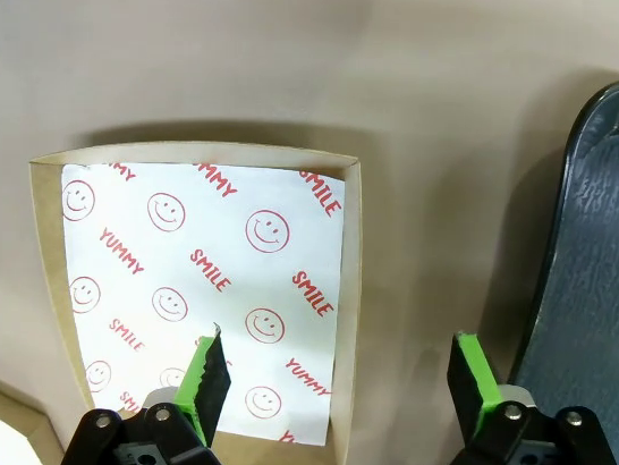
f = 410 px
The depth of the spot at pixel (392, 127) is 141 millimetres.
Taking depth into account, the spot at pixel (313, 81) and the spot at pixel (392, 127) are 33 millimetres apart.
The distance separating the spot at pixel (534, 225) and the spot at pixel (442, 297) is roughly 47 millimetres.
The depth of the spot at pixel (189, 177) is 159 millimetres.
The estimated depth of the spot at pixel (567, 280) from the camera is 143 millimetres.
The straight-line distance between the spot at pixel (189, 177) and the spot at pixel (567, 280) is 158 millimetres.
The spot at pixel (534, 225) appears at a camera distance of 142 millimetres.
